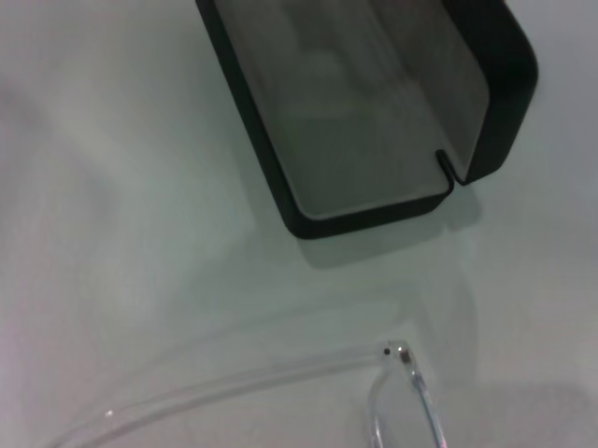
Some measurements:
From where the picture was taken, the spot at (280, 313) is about 25 cm away.
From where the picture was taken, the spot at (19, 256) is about 24 cm away.
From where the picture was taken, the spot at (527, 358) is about 27 cm away.
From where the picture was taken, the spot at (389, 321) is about 26 cm away.
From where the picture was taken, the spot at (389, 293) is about 26 cm away.
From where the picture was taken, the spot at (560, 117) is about 32 cm away.
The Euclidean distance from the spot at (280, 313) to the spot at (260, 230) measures 4 cm.
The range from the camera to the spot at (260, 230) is 26 cm.
